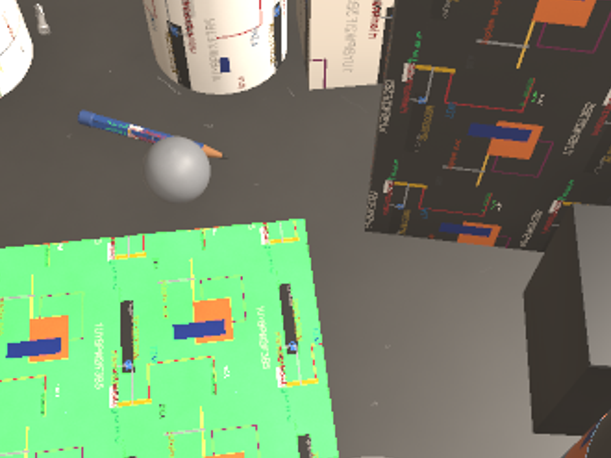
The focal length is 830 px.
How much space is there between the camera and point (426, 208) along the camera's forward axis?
1.541 ft

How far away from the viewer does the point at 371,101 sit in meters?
0.55

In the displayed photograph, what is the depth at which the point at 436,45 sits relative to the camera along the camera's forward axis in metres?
0.36

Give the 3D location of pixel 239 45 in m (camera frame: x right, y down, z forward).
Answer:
(-0.040, -0.111, 0.512)

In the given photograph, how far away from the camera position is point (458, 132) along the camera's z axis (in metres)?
0.41

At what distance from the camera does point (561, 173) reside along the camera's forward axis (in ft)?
1.39

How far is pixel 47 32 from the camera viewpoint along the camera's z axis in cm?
57.6

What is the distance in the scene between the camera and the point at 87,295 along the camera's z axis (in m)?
0.46

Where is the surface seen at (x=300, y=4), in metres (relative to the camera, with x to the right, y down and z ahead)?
(-0.003, -0.147, 0.551)

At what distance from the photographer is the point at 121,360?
1.456ft
